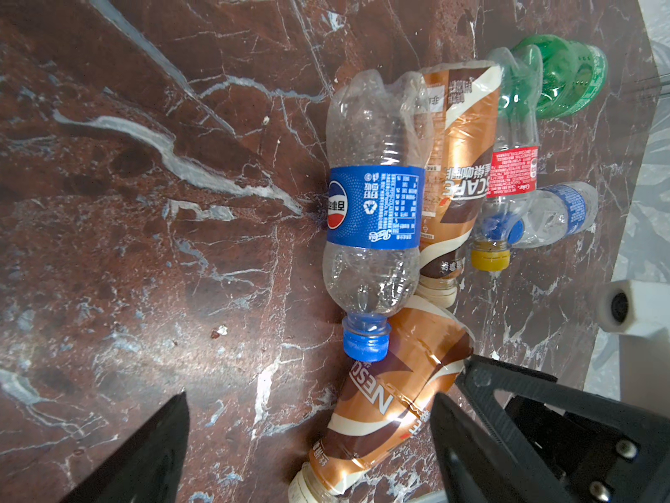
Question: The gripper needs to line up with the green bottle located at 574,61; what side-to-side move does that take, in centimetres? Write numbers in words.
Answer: twenty-two centimetres right

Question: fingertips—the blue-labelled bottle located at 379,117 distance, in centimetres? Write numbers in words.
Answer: thirteen centimetres

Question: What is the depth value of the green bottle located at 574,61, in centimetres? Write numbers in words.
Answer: twenty-three centimetres

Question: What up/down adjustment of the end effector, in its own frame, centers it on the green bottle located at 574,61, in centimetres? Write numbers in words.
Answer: eleven centimetres up

